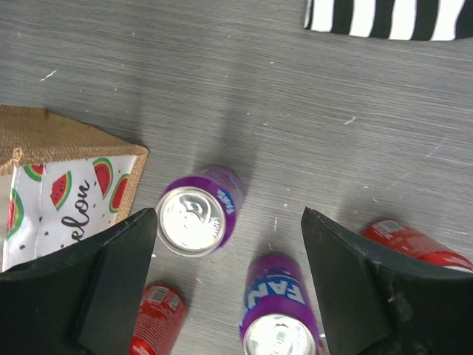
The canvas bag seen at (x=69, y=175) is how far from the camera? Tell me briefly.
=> 9.1 inches, roughly.
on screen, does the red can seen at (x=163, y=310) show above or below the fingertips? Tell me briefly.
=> In the picture, the red can seen at (x=163, y=310) is below the fingertips.
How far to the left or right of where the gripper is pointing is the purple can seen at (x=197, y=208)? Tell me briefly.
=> Looks like 0.9 inches left.
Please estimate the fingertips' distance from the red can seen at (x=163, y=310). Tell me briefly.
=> About 8.1 inches.
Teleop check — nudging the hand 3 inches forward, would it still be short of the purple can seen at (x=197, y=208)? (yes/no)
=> No
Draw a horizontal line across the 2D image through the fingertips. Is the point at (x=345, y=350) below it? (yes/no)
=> Yes.
